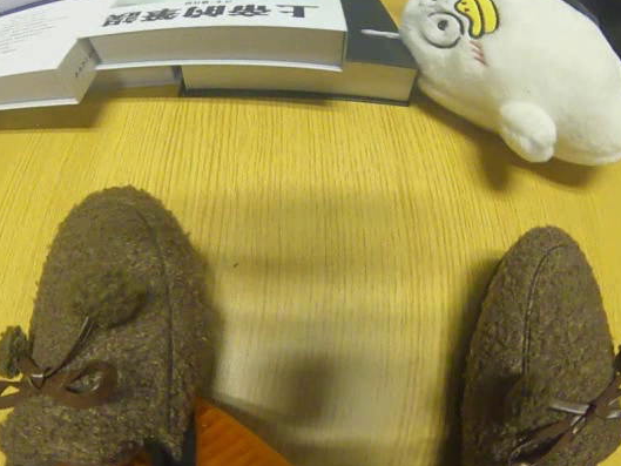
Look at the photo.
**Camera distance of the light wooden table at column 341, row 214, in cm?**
about 21.6 centimeters

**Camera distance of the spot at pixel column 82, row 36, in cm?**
about 18.2 centimeters

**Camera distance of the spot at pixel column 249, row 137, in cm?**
about 23.6 centimeters

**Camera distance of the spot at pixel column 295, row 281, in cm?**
about 19.7 centimeters

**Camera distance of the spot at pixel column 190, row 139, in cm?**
about 23.3 centimeters

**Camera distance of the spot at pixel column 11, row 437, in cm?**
about 7.6 centimeters

